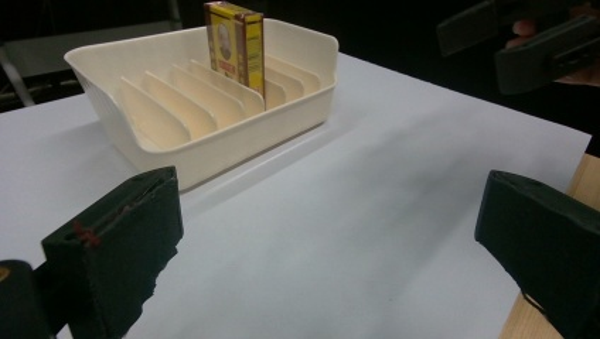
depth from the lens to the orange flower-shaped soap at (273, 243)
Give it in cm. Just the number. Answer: Not in view
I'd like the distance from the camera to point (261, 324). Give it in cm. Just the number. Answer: 18.3
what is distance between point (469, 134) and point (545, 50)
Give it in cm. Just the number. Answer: 24.1
